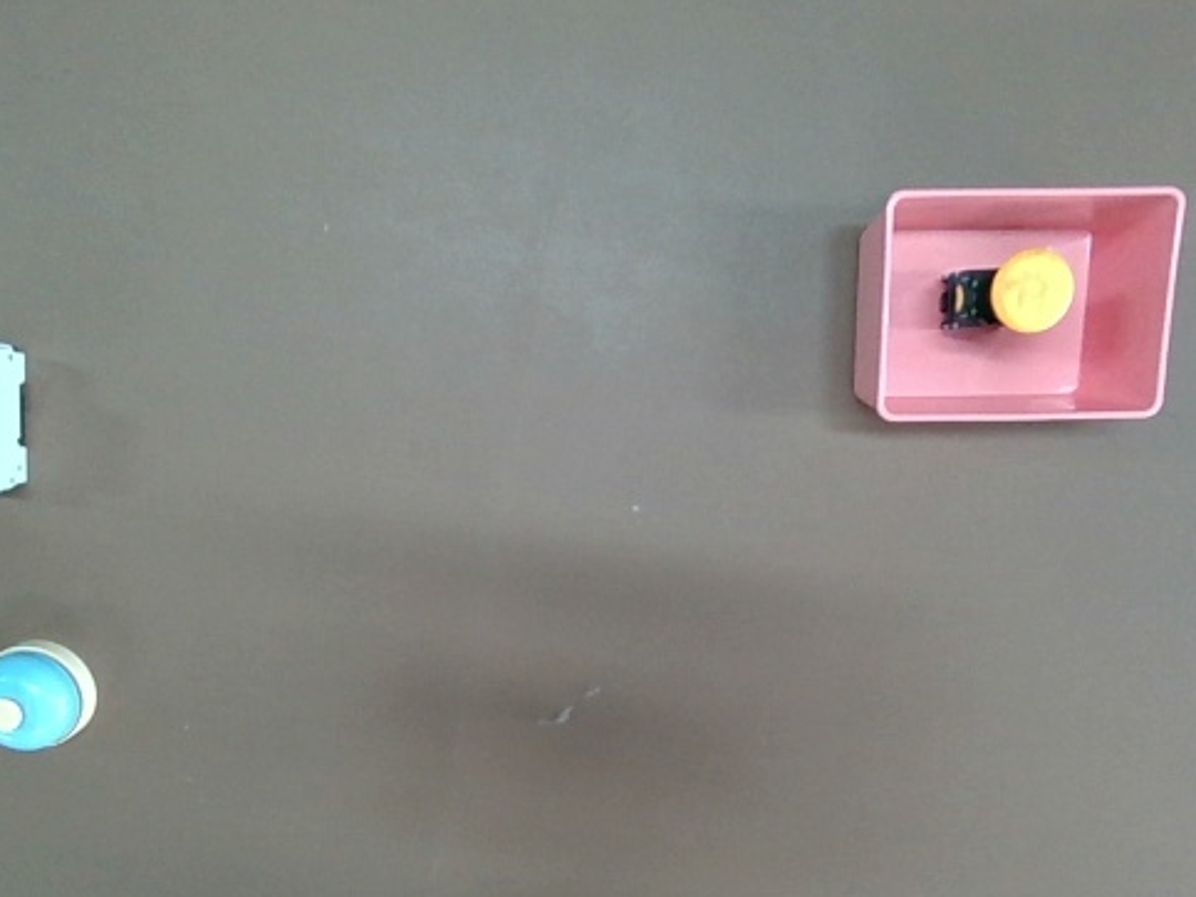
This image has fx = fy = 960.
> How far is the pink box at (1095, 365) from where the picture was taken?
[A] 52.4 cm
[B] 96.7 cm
A
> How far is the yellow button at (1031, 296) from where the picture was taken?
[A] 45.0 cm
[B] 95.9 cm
A
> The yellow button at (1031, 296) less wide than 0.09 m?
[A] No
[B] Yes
B
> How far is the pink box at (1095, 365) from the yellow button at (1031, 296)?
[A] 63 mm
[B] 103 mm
B
